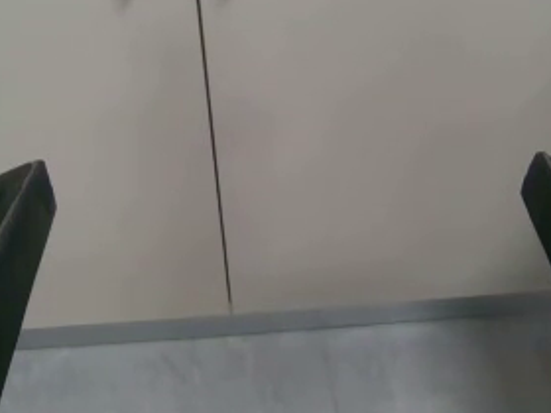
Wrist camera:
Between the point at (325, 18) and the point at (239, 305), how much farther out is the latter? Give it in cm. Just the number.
23.8
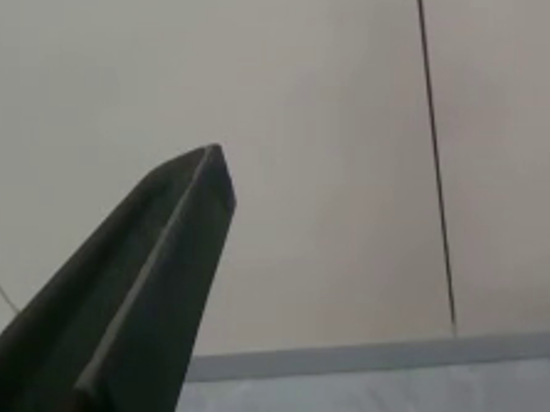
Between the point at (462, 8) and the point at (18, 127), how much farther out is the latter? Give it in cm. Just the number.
10.6
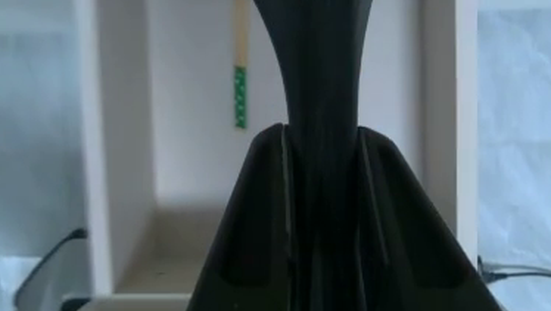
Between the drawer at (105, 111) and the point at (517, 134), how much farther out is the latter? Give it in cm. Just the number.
46.4
